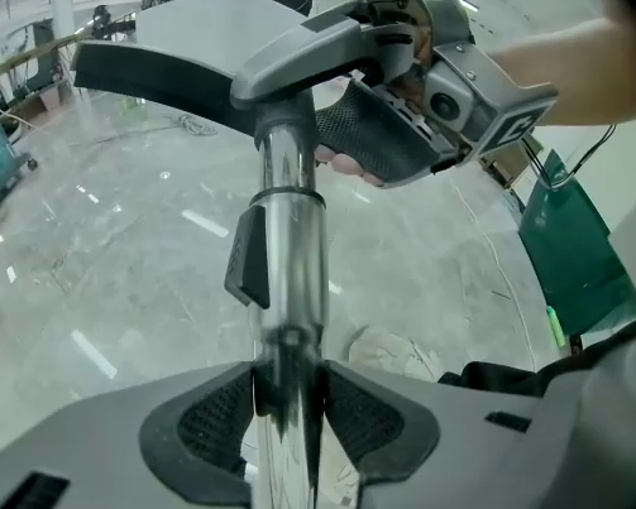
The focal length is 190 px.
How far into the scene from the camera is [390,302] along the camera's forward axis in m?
0.380

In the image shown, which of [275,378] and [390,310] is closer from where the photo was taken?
[275,378]

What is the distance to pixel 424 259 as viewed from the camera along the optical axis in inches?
19.37

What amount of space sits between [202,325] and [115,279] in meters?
0.195

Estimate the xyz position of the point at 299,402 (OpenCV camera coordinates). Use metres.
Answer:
(-0.008, 0.074, 0.080)

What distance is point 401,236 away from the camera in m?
0.514

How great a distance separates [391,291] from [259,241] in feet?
1.201

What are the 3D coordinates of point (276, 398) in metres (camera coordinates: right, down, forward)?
(-0.019, 0.073, 0.080)

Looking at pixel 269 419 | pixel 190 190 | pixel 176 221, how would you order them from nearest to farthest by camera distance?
1. pixel 269 419
2. pixel 176 221
3. pixel 190 190

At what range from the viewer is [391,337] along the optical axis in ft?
0.945

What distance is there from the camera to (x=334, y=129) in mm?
125

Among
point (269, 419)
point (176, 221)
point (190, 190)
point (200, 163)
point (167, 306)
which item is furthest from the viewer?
point (200, 163)

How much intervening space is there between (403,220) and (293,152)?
53.7 centimetres

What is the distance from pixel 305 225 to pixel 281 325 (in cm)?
5.1

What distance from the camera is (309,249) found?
0.315 feet

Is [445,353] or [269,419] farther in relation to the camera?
[445,353]

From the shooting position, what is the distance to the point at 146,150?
0.437 metres

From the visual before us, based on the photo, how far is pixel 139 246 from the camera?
277 mm

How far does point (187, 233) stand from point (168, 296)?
13.7 centimetres

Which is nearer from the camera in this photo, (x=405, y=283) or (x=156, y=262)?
(x=156, y=262)

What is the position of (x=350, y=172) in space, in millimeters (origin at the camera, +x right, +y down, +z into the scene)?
(24, -58, 131)

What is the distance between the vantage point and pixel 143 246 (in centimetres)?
28.0
